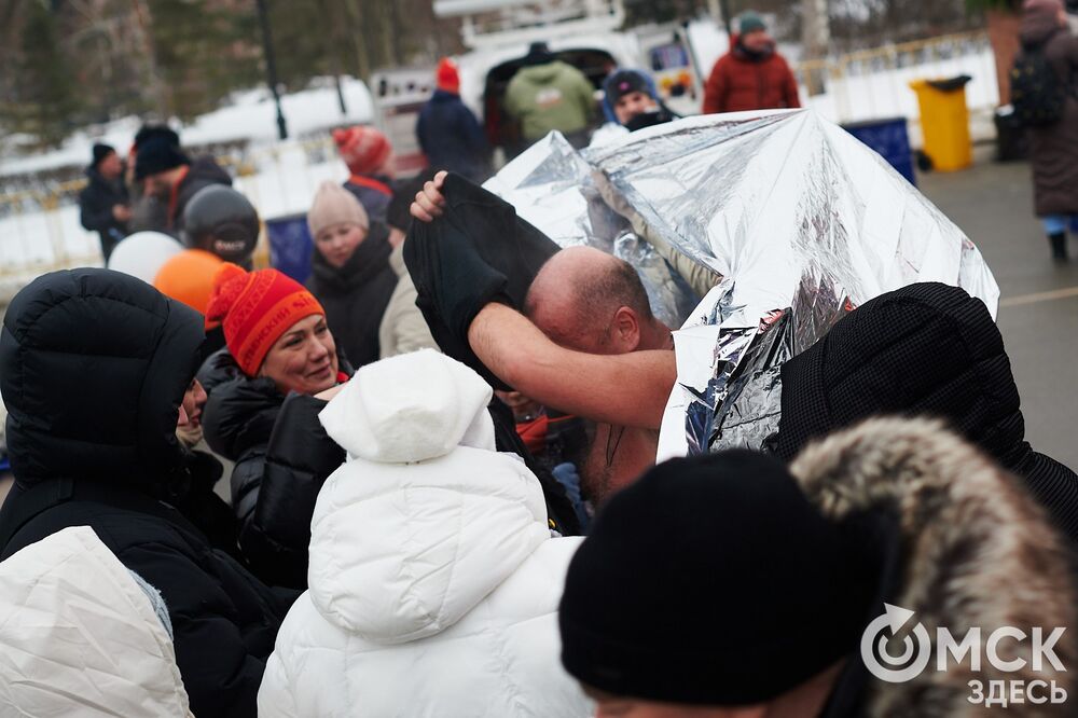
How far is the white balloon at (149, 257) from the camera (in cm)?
514.5
